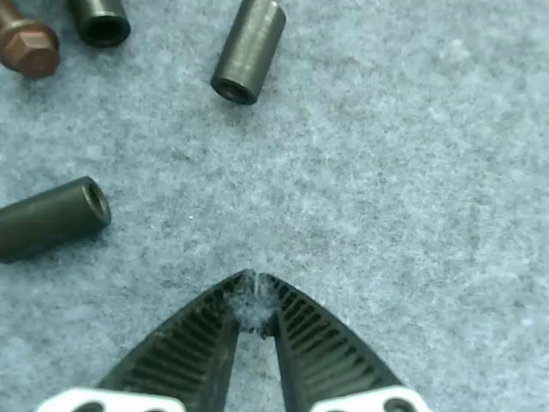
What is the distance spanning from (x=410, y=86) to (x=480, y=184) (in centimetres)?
4.6

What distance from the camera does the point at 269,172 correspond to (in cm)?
14.2

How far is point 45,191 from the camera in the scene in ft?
0.41

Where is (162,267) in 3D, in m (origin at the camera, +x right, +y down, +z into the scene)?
(-0.042, 0.021, 0.134)

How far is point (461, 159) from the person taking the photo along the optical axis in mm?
148

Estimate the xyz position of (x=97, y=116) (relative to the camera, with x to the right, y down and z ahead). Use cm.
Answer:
(-6.8, -3.3, 14.1)

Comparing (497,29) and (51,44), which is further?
(497,29)

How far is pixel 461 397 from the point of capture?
13.5 cm

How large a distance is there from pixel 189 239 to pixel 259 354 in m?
0.05

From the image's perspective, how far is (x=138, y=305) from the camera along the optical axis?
0.13 metres

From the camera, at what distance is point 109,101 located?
0.467 feet

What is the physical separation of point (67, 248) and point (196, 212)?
0.148 ft

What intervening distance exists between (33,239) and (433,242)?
0.14 metres

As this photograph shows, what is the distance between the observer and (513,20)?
15.9 cm

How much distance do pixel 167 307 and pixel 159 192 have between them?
0.04 metres

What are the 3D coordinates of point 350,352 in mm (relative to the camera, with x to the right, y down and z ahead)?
(16, 34, 91)

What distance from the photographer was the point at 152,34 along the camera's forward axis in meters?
0.15

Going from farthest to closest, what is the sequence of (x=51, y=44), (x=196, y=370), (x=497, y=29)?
1. (x=497, y=29)
2. (x=51, y=44)
3. (x=196, y=370)

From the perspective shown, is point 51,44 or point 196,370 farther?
point 51,44

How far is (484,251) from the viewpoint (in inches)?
5.66

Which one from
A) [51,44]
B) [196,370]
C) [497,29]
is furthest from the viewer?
[497,29]

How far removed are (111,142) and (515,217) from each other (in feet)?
0.50
